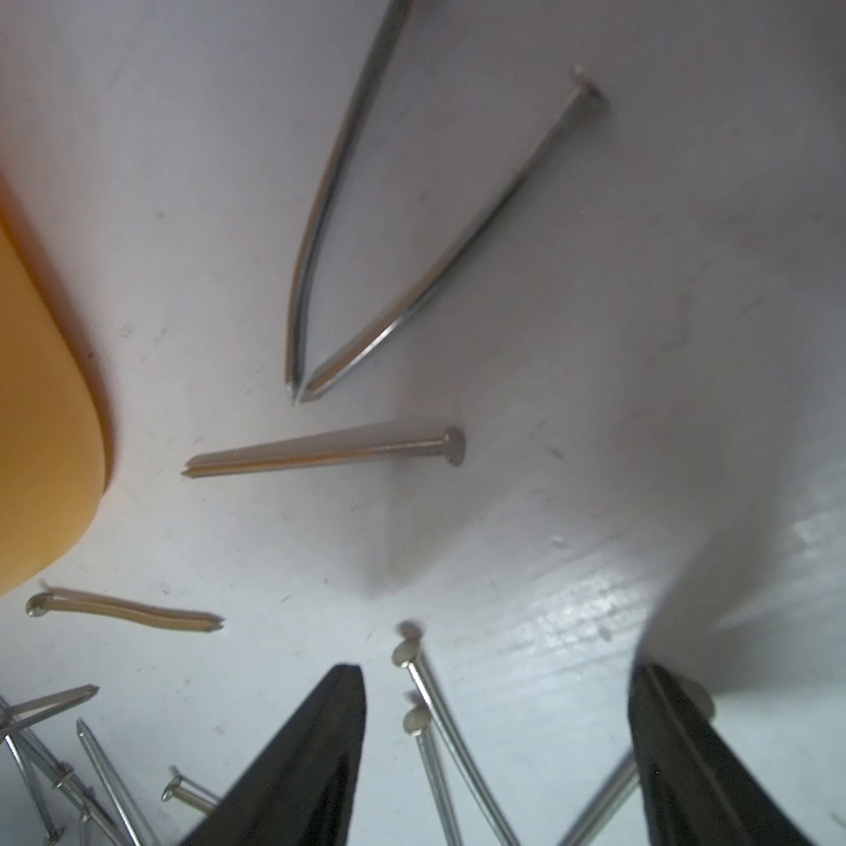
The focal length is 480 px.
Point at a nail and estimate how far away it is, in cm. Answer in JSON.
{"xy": [586, 95], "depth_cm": 7.0}
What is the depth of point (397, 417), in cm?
9.7
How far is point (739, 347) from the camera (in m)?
0.075
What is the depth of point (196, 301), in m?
0.102
